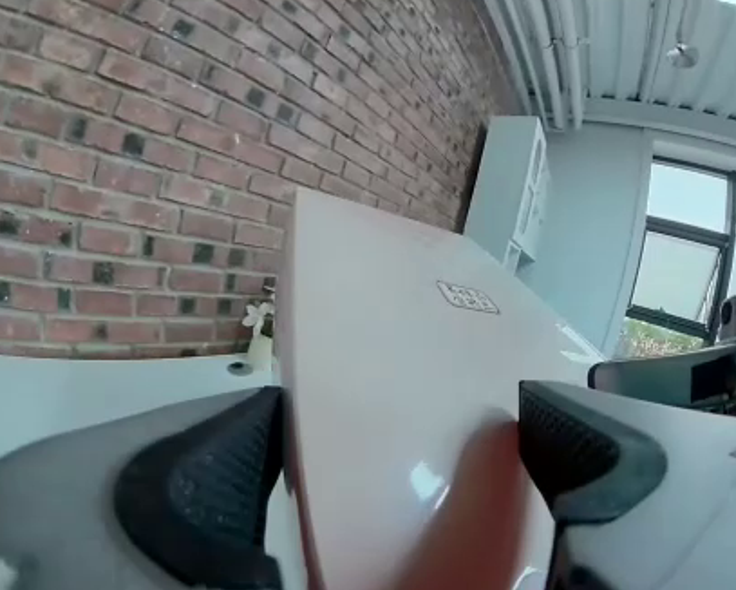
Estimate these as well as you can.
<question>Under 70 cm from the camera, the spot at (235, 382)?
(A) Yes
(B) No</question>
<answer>A</answer>
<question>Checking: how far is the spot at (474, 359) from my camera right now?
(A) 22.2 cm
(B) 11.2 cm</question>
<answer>B</answer>
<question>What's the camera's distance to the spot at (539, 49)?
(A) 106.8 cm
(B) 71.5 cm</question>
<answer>A</answer>
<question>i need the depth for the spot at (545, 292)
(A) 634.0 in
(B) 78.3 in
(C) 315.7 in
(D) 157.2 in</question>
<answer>B</answer>
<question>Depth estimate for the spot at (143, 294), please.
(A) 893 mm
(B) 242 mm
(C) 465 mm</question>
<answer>C</answer>
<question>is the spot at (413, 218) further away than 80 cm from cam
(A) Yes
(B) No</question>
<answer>A</answer>
